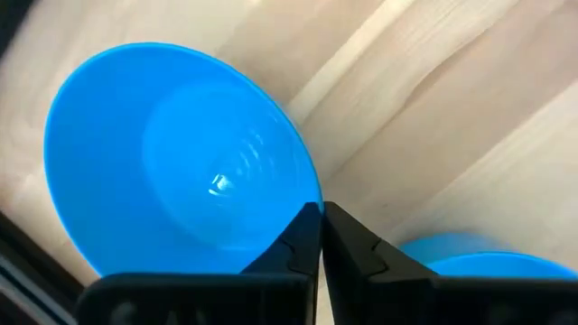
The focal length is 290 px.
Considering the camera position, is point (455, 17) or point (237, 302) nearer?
point (237, 302)

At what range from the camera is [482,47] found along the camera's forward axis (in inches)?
6.14

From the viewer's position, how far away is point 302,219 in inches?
3.44

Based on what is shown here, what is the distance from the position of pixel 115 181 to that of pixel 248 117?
0.244 feet

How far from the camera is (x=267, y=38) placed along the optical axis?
0.170 metres

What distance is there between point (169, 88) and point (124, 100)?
21mm

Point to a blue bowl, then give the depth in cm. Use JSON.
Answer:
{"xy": [172, 162], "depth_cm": 15.6}

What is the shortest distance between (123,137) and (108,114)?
0.047 feet

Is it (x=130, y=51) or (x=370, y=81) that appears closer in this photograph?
(x=130, y=51)

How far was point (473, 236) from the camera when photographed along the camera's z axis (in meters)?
0.175

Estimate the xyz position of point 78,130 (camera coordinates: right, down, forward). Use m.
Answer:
(-0.095, -0.016, 0.128)

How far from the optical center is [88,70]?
11.3cm

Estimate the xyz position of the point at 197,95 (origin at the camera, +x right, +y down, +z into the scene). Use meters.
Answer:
(-0.046, -0.034, 0.141)

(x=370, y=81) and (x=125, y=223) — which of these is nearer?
(x=125, y=223)

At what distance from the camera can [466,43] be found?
0.156m

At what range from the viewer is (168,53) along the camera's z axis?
0.112m

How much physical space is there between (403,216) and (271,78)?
0.382 feet

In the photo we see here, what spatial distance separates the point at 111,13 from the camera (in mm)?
186
